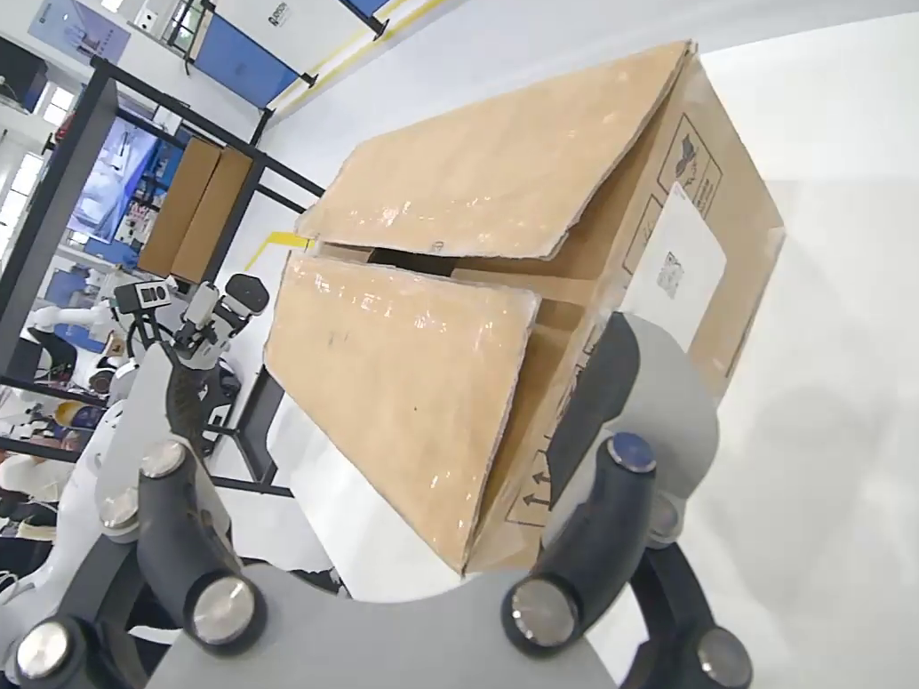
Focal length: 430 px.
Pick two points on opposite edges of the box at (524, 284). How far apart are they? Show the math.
True span ≈ 27.0 cm
Edges: (337, 447), (724, 111)
Span in pixels = √((724 − 337)² + (447 − 111)²) = 513 px
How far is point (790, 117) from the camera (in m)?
0.27
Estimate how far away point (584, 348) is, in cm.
17.5
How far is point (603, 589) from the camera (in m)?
0.06
